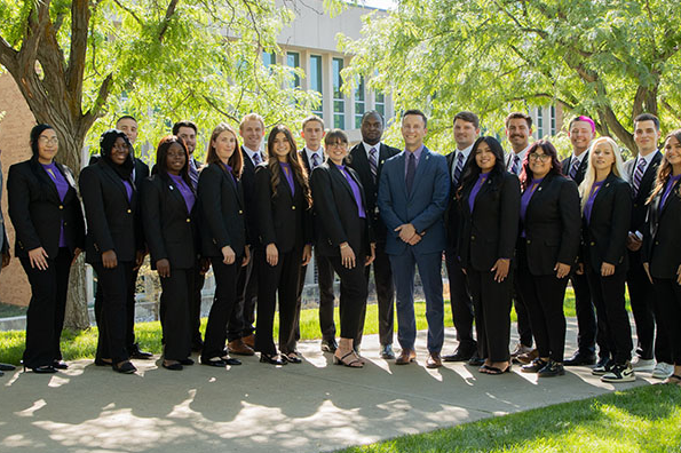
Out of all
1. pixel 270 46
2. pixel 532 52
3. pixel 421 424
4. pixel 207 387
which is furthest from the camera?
pixel 532 52

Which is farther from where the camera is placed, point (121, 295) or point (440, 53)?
point (440, 53)

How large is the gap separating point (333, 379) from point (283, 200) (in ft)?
5.69

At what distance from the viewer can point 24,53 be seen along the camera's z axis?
877 centimetres

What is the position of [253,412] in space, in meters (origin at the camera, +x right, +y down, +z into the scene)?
(-0.61, 1.30, 5.54)

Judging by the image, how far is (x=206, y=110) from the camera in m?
12.4

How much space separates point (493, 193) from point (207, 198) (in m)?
2.56

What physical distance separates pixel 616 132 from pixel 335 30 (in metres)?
18.8

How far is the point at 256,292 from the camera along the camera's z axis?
8144 millimetres

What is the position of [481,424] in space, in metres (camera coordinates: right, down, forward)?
(0.93, 1.31, 5.16)

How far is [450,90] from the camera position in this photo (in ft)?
52.5

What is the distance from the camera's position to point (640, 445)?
464cm

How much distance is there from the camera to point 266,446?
4.70 m

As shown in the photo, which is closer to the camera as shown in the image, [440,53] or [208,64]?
[208,64]

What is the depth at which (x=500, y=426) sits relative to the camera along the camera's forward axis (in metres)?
5.09

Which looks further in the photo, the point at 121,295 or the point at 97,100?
the point at 97,100

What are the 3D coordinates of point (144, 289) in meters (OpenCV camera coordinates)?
(-6.56, 2.13, 26.49)

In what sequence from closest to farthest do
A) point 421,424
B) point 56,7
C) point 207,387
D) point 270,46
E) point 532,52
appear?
point 421,424 < point 207,387 < point 56,7 < point 270,46 < point 532,52

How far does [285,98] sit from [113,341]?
7651mm

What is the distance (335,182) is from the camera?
23.6ft

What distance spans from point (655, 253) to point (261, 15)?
7.84m

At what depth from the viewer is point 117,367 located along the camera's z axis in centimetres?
696

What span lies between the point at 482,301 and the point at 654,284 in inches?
57.1
